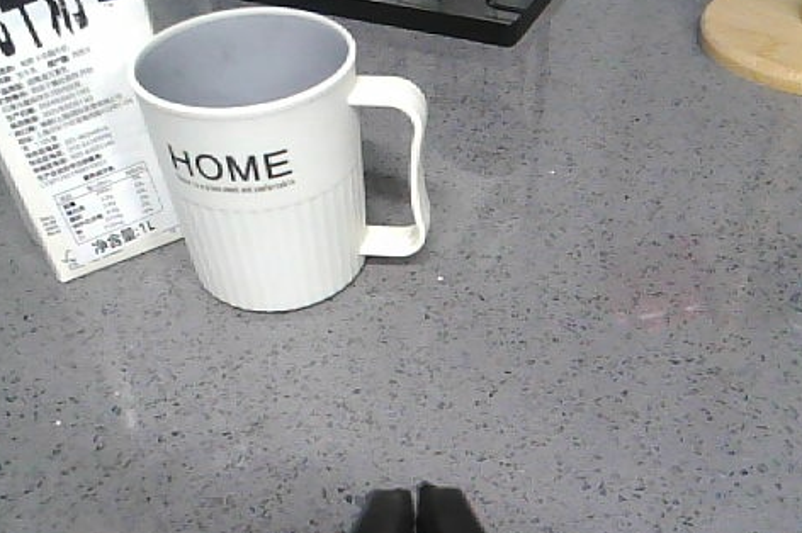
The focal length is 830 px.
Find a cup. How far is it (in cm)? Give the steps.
Location: (267, 224)
Opposite edges: (250, 9), (345, 286)
Apparent size = √((345 − 250)² + (286 − 9)²) = 293 px
Actual size ≈ 11.7 cm
Distance = focal length × actual size / apparent size = 830 × 11.7 / 293 = 33.1 cm
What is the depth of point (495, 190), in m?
0.408
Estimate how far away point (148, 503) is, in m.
0.288
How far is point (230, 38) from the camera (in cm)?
34.3
